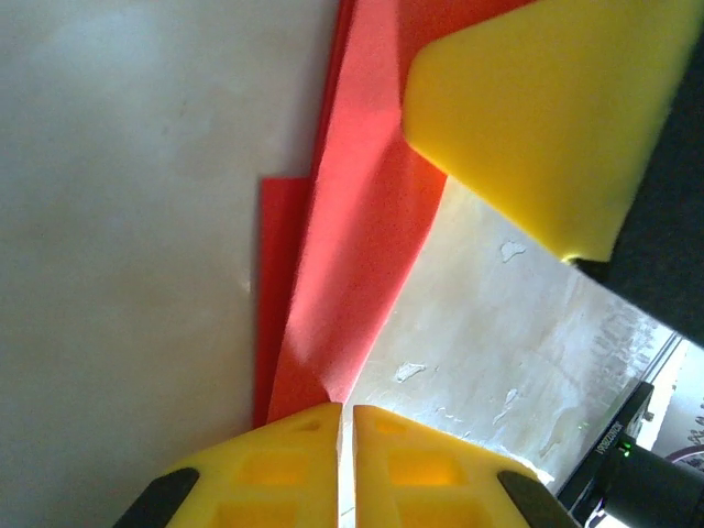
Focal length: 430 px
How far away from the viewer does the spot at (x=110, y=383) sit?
I'd say 63 millimeters.
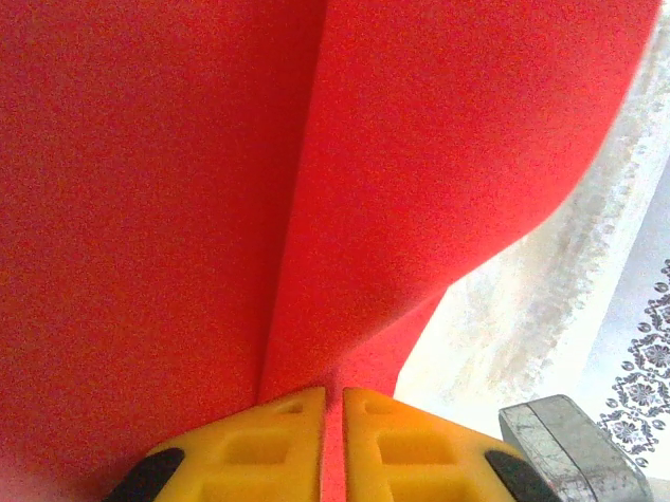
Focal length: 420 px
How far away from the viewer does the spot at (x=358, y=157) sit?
I'd say 87 millimeters.
